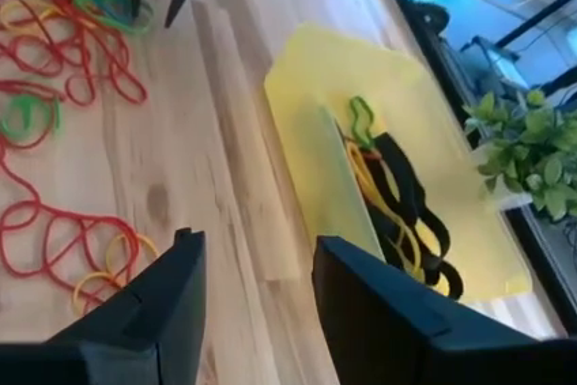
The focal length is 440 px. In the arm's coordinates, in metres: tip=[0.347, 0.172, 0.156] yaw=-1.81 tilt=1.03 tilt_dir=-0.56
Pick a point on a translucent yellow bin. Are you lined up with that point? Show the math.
Translucent yellow bin: pixel (331, 67)
Going straight down, the gripper lands at: (97, 361)
Offset right in the image ≈ 0.185 m
Offset up in the image ≈ 0.288 m
Image right, in the arm's axes = (cos(yaw), sin(yaw)) = (cos(-1.81), sin(-1.81)) = (-0.237, -0.972)
Image up, in the arm's axes = (-sin(yaw), cos(yaw)) = (0.972, -0.237)
Move = offset right × image right + offset up × image up = 0.185 × (-0.237, -0.972) + 0.288 × (0.972, -0.237) = (0.236, -0.248) m
Goal = tip + move = (0.347, 0.172) + (0.236, -0.248) = (0.583, -0.076) m
Distance to move = √(0.236² + (-0.248)²) = 0.342 m
Lined up (within 0.02 m)? 0.342 ≥ 0.02, so no
